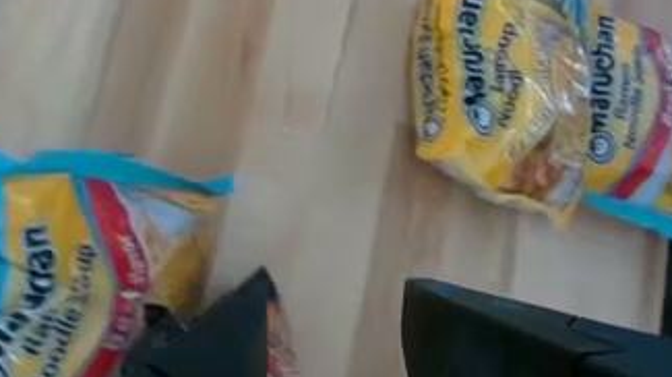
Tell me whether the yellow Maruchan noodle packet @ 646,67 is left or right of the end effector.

Right.

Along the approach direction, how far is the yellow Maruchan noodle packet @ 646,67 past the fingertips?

32.8 centimeters.

